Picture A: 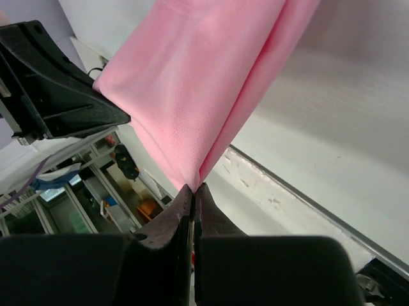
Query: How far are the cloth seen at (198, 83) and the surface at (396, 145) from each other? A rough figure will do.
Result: A string stretched from the cloth seen at (198, 83) to the surface at (396, 145) would measure 141 millimetres.
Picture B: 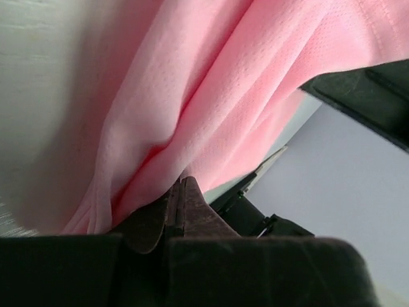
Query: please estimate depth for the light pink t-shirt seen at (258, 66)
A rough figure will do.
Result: Seen from the camera, the light pink t-shirt seen at (258, 66) lies at a depth of 118 millimetres.
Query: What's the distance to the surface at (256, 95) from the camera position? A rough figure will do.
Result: The depth of the surface at (256, 95) is 145 millimetres.
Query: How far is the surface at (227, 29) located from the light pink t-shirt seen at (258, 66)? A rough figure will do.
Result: Straight-line distance, the surface at (227, 29) to the light pink t-shirt seen at (258, 66): 18 millimetres.
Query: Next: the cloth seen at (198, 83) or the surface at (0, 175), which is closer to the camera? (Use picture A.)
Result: The nearer to the camera, of the cloth seen at (198, 83) and the surface at (0, 175), is the cloth seen at (198, 83).
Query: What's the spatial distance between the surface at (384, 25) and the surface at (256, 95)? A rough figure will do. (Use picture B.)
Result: In the real scene, the surface at (384, 25) and the surface at (256, 95) are separated by 72 millimetres, point to point.
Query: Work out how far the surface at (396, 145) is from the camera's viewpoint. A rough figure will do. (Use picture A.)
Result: The surface at (396, 145) lies at roughly 170 millimetres from the camera.
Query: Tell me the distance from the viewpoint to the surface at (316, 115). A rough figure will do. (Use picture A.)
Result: From the lens, the surface at (316, 115) is about 207 millimetres away.
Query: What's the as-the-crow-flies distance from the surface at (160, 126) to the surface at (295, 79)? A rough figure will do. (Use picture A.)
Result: The actual distance between the surface at (160, 126) and the surface at (295, 79) is close to 120 millimetres.
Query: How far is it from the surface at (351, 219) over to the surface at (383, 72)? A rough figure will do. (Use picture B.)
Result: In the real scene, the surface at (351, 219) and the surface at (383, 72) are separated by 629 millimetres, point to point.
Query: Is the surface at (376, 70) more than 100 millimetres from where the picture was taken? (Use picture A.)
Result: Yes.
